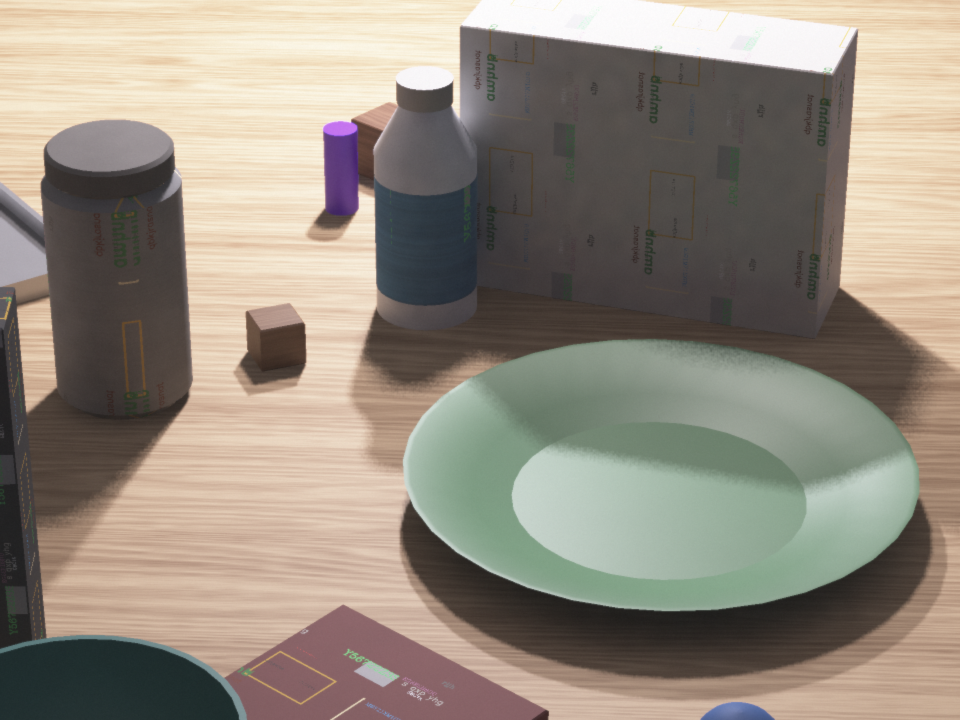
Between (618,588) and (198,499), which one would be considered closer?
(618,588)

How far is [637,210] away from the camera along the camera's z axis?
151.4cm

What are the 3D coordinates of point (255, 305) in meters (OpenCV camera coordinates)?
(-0.122, -0.030, 1.550)

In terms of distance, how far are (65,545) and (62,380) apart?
0.128 metres

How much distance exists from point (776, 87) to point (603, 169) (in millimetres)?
109

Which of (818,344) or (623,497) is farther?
(818,344)

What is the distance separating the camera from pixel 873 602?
1.303 m

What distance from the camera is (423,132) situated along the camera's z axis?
1479 millimetres

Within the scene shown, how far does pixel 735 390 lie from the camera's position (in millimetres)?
1444

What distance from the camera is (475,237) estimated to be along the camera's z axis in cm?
152.2

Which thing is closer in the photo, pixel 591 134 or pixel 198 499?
pixel 198 499

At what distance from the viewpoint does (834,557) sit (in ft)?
4.286

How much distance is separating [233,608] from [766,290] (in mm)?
372

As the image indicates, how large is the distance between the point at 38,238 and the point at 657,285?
14.01 inches

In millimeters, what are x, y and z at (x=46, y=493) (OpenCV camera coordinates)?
(-211, 65, 1383)

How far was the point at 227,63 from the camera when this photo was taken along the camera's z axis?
1835 millimetres

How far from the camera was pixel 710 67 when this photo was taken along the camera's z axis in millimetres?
1461

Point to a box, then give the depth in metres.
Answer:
[660, 157], 1.495 metres

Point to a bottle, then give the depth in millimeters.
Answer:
(425, 207), 1490 millimeters
